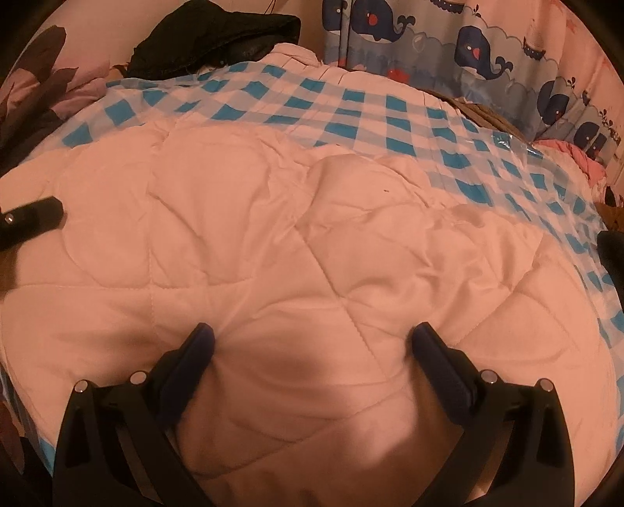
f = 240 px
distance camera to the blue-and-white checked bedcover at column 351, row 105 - 46.8 cm
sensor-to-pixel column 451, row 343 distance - 10.5 cm
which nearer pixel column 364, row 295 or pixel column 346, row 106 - pixel column 364, row 295
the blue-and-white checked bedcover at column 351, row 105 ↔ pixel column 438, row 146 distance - 22.6 cm
